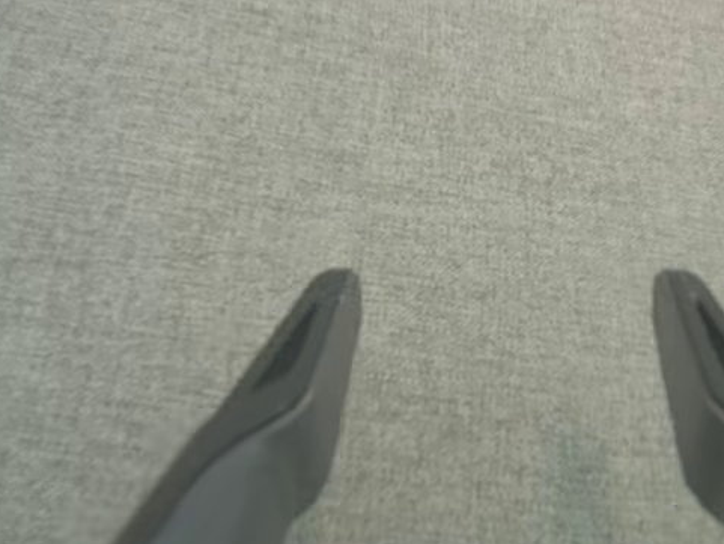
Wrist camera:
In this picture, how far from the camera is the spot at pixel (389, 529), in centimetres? about 11.6 centimetres
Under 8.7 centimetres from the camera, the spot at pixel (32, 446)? no
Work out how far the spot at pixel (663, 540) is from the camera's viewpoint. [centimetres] about 11.7 centimetres
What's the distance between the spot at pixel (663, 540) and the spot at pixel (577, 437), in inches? about 0.9 inches
